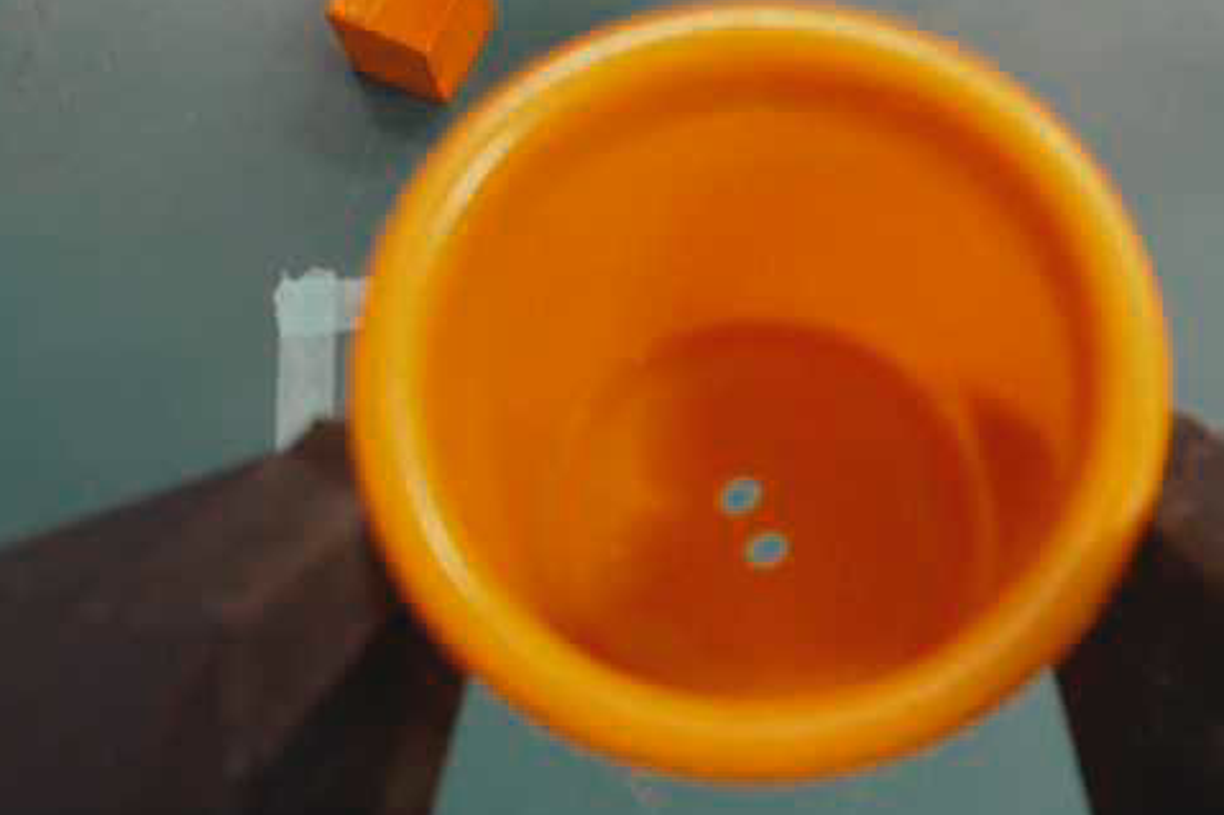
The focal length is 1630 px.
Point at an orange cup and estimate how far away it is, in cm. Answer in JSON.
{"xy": [762, 394], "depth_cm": 16.0}
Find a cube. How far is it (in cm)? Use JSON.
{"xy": [410, 11], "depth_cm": 34.4}
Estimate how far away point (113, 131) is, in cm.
36.3
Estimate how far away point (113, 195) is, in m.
0.36
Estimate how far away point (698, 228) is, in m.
0.14
